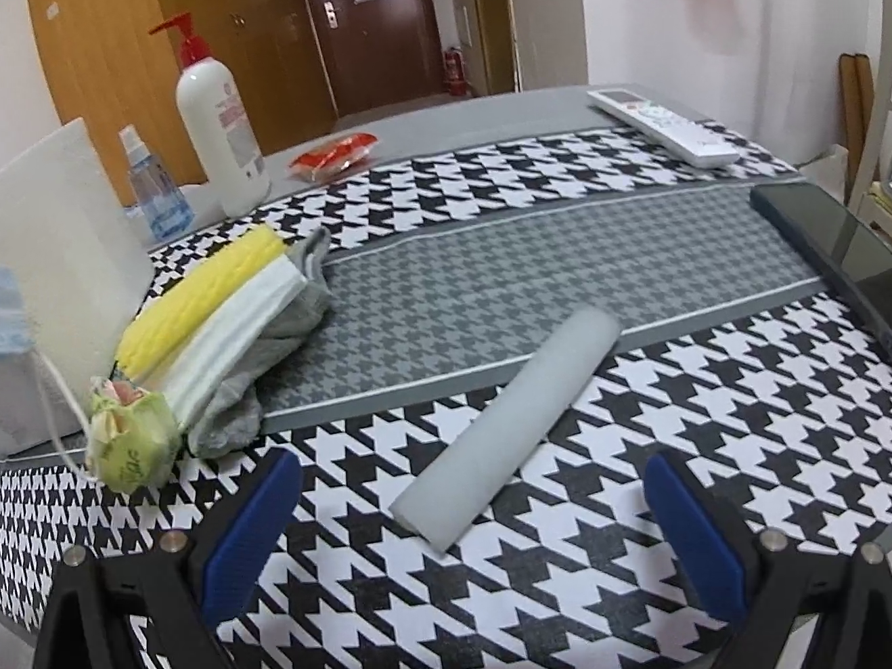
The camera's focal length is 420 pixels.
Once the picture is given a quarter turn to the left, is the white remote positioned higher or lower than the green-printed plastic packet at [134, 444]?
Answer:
higher
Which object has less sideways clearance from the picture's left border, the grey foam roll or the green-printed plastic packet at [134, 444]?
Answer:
the green-printed plastic packet
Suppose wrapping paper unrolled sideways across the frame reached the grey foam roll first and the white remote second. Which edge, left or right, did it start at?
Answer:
left
